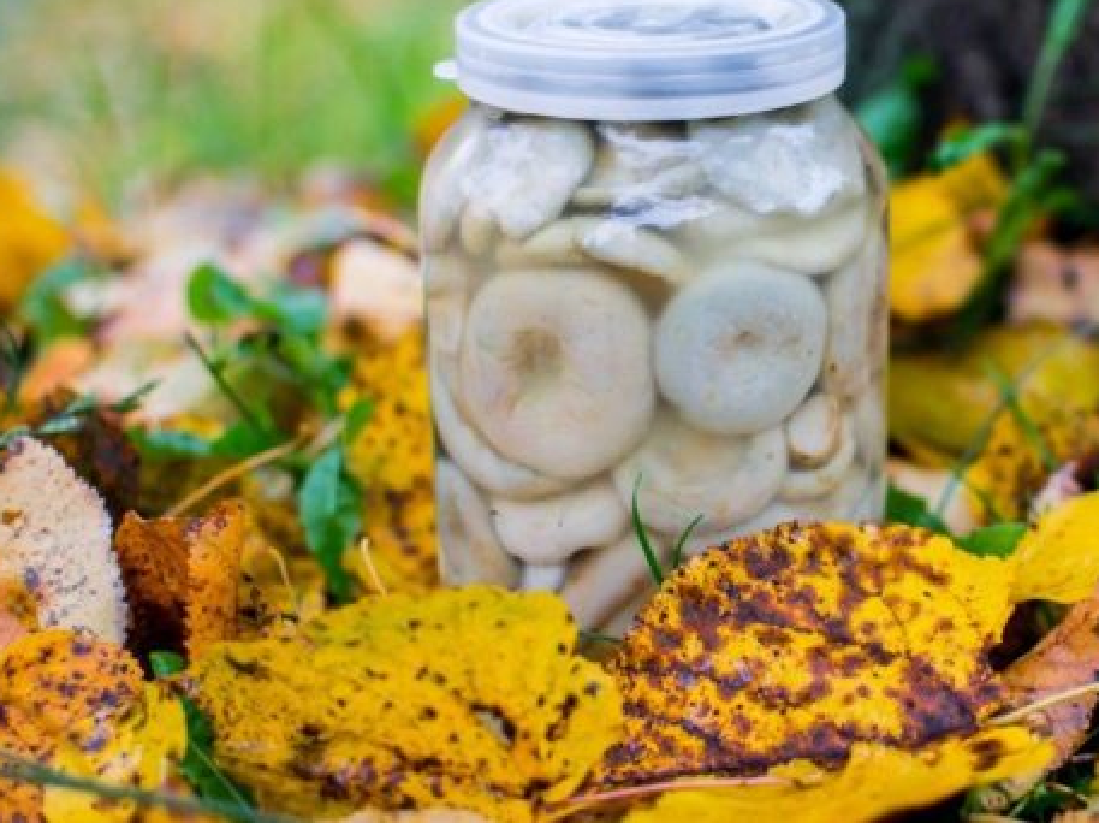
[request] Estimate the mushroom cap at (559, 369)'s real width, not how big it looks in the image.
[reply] 4.6 cm
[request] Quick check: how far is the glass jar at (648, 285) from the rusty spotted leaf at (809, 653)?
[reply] 9.2 cm
